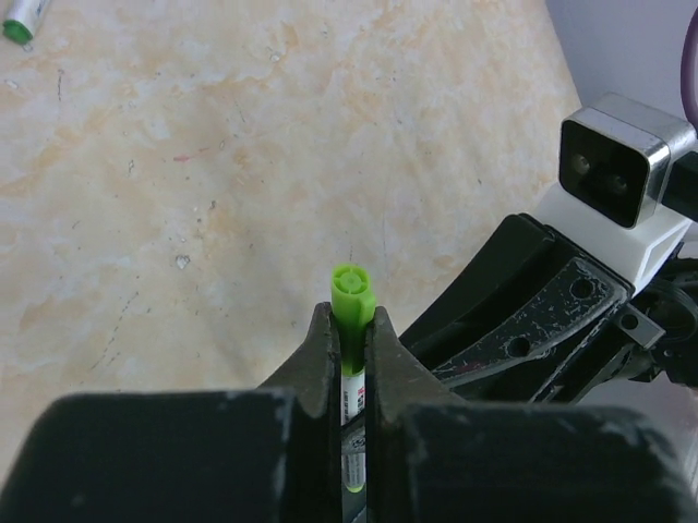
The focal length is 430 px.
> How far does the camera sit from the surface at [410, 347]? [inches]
7.1 inches
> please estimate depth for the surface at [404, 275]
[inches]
15.0 inches
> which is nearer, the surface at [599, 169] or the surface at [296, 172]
the surface at [599, 169]
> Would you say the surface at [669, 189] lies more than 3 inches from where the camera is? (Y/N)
Y
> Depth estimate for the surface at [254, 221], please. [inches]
11.9 inches
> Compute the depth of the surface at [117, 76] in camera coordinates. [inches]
10.1 inches
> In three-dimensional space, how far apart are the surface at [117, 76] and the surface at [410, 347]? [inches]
9.4 inches
